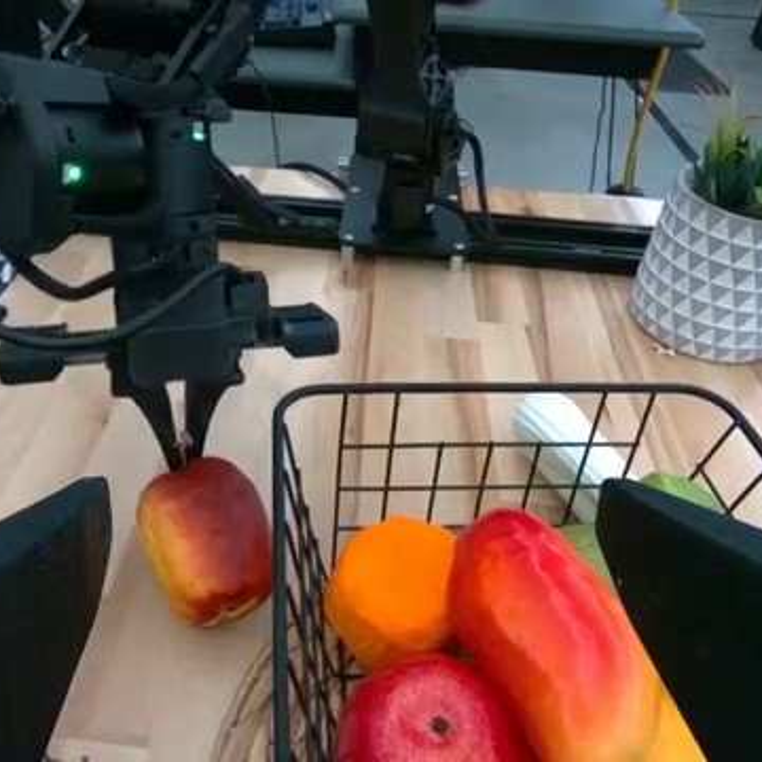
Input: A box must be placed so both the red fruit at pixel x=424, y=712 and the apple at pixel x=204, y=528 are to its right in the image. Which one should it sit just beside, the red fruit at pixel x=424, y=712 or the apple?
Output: The apple.
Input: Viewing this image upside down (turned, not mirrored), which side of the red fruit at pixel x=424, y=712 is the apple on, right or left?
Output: Right.
